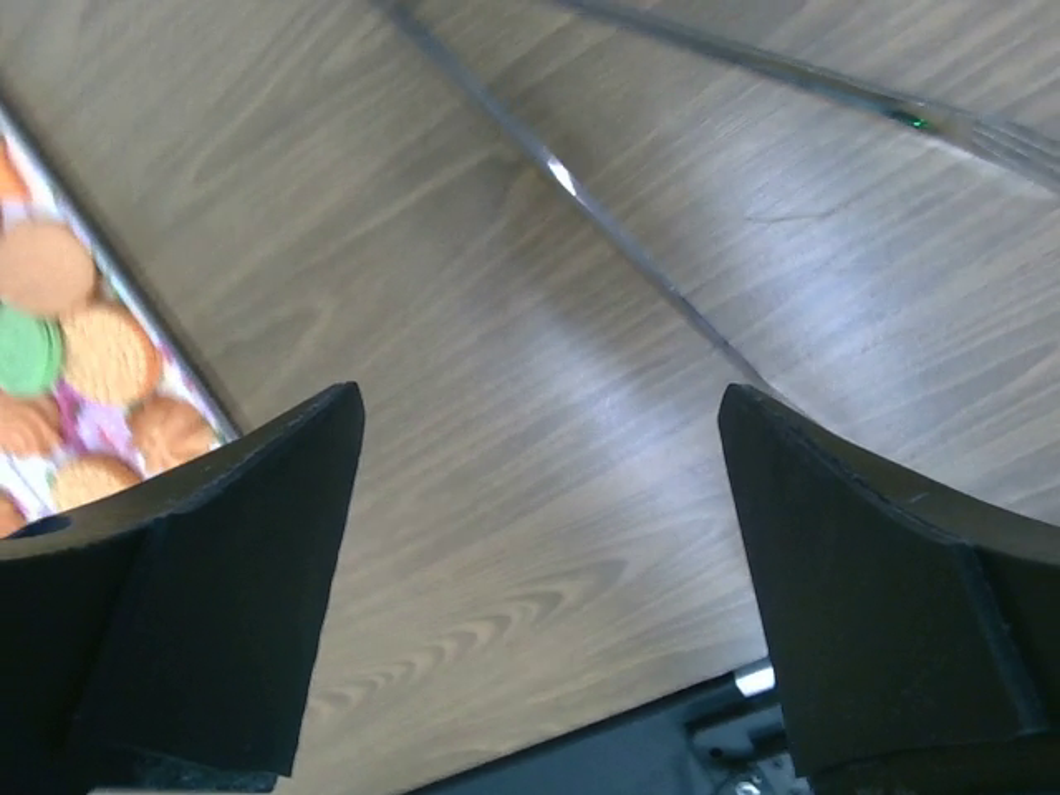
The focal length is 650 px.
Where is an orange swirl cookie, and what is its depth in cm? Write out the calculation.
Location: (111, 365)
Endpoints: (110, 305), (113, 404)
Size in pixels = sqrt((113 - 110)^2 + (404 - 305)^2) = 99 px
Real size ≈ 4.5 cm
Depth = focal length * real size / size in pixels = 650 * 4.5 / 99 = 29.5 cm
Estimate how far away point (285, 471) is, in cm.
11.5
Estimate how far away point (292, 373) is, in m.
0.287
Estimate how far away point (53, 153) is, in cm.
28.6
